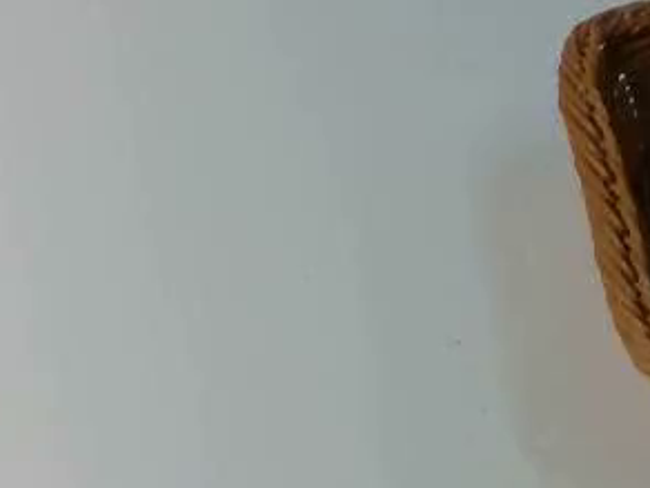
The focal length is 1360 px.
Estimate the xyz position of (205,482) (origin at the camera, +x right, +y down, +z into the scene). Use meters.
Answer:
(-0.042, 0.085, 0.481)

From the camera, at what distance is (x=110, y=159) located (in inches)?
24.10

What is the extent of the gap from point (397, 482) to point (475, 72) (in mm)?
225

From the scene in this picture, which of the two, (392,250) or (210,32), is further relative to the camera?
(210,32)

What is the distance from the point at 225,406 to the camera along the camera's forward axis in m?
0.504

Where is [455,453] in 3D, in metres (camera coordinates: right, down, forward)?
(0.046, 0.074, 0.478)

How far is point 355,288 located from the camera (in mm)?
539

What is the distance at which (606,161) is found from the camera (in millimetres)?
503

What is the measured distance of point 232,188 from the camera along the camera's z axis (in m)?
0.588

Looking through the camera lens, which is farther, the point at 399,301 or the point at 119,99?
the point at 119,99

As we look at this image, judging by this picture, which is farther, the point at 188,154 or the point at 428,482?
the point at 188,154

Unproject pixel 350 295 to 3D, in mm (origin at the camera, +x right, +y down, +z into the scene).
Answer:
(10, 20, 536)

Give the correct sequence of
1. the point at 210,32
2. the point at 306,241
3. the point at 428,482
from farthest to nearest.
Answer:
the point at 210,32 > the point at 306,241 > the point at 428,482

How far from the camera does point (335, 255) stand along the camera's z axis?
1.814 ft

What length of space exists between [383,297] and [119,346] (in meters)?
0.106

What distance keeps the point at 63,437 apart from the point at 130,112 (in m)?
0.187

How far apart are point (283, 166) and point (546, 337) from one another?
148 millimetres

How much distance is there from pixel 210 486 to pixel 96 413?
0.192 feet

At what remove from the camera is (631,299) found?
45.8 cm

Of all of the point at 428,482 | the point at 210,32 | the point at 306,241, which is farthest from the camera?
the point at 210,32

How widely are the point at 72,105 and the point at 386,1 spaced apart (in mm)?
159

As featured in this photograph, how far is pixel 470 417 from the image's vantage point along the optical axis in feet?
1.601

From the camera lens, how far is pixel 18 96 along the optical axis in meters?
0.651
